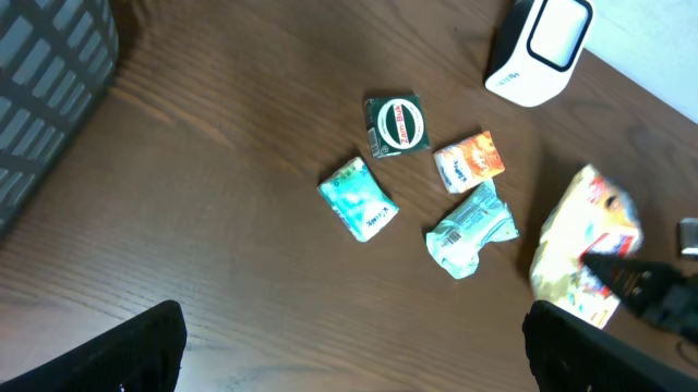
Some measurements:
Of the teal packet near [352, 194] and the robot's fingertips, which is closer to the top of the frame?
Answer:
the teal packet near [352, 194]
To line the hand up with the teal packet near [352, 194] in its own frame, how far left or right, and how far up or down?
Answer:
0.002 metres to the right; 0.082 metres down
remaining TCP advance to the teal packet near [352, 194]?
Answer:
0.250 metres
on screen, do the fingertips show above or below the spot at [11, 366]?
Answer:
above
